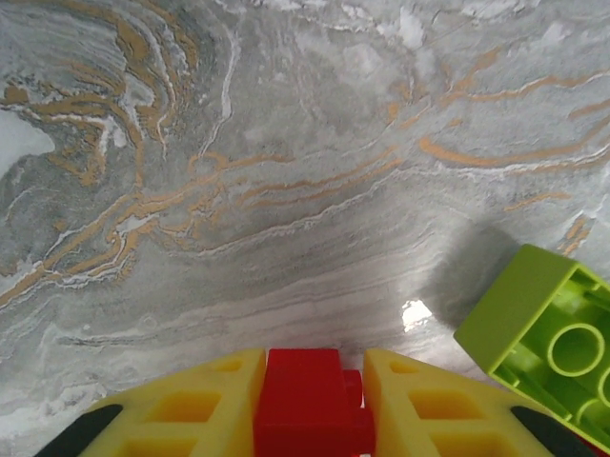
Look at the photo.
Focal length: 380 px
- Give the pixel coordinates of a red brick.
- [305, 390]
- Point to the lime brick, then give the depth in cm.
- [548, 333], 8.5 centimeters
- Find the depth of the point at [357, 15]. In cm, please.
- 9.0 centimeters
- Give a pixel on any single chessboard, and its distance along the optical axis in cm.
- not in view
